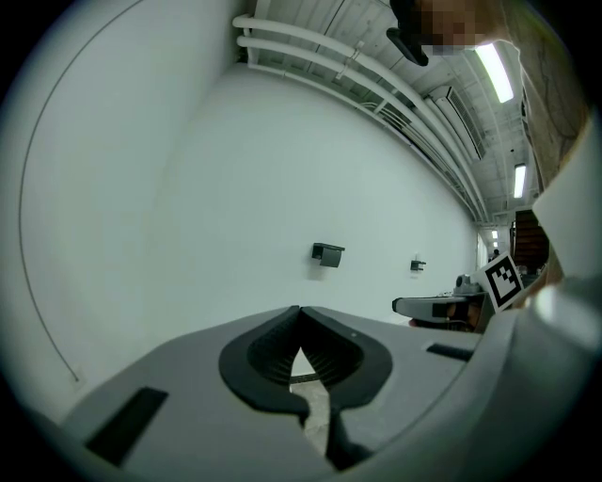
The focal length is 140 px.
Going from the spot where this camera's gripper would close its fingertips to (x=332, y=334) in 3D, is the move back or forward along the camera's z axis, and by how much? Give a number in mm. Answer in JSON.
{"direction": "back", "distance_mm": 41}

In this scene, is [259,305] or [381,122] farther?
[381,122]

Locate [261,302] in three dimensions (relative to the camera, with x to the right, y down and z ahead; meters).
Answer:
(-0.242, 0.387, 0.799)

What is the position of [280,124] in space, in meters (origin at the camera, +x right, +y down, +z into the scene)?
(-0.151, -0.854, 0.886)

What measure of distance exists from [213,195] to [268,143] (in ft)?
1.671

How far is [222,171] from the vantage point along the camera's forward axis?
29.91 inches

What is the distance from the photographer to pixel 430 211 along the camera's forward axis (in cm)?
146.8

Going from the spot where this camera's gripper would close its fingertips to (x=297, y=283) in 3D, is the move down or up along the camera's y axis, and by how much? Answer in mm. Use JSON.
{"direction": "down", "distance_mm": 233}

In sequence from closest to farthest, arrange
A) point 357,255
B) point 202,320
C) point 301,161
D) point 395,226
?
point 202,320 → point 301,161 → point 357,255 → point 395,226

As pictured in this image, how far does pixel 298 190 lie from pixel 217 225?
546 millimetres

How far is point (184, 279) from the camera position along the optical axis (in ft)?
2.195

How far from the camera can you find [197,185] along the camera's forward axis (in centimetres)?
71.0

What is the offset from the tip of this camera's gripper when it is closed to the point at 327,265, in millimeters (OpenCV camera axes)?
(154, 111, 730)

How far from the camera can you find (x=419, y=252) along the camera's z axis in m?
1.320

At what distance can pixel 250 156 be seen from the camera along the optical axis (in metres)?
0.816

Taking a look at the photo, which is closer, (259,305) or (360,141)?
(259,305)

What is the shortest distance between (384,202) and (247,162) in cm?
115.5

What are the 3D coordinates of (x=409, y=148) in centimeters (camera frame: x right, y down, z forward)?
(144.4, -120.7, 142.0)

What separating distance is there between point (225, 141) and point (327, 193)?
790 millimetres

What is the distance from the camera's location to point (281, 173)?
87.6cm

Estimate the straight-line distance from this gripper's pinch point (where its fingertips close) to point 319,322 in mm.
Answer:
31

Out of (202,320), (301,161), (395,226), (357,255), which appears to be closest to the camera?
(202,320)

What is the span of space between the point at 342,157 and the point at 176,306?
1.573m

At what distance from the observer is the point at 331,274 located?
0.954 m

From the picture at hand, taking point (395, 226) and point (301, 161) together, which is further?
point (395, 226)

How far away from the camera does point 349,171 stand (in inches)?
41.27

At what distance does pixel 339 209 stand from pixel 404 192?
3.038ft
